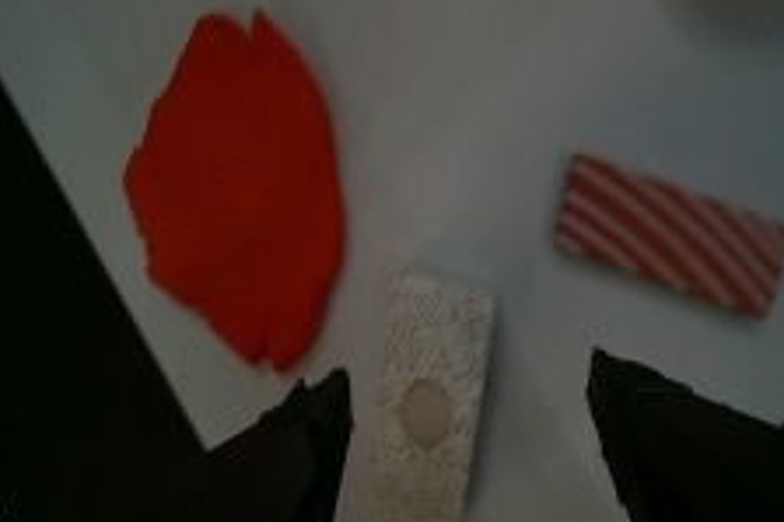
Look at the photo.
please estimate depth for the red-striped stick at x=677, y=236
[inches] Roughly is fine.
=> 7 in
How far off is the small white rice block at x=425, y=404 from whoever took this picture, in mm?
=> 198 mm
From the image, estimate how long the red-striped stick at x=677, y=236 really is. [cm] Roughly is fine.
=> 8 cm
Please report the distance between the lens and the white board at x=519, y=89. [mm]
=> 200 mm
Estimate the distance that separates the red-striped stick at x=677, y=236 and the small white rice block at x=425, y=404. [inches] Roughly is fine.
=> 4 in
